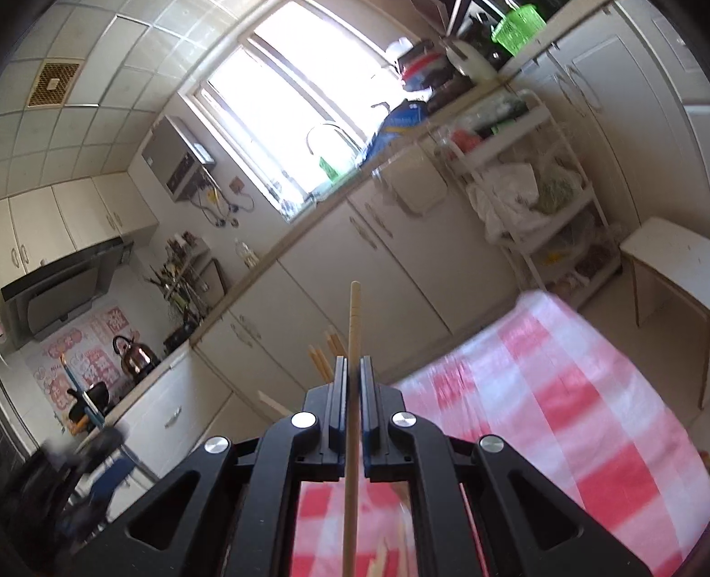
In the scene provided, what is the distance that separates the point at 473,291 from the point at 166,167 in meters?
1.862

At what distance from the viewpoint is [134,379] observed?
1122mm

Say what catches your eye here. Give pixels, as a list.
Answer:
- white stool (669, 262)
- single chopstick (355, 311)

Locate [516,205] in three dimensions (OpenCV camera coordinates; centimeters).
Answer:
(42.9, -22.4, 63.4)

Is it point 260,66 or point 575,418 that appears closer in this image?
point 575,418

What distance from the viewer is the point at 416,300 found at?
997 millimetres

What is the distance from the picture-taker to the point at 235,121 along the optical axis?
4.897ft

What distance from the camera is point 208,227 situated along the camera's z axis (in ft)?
5.317

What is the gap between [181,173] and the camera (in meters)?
1.377

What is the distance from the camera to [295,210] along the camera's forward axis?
5.175 feet

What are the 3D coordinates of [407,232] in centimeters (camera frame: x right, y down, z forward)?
(17.7, -19.0, 92.0)

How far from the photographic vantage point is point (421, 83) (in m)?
0.868

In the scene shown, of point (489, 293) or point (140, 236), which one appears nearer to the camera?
point (489, 293)

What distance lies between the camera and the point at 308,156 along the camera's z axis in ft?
4.936

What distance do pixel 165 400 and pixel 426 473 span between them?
53.38 inches

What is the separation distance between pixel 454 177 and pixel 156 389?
1467 mm

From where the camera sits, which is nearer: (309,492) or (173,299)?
(309,492)

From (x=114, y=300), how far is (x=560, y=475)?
2.246 metres
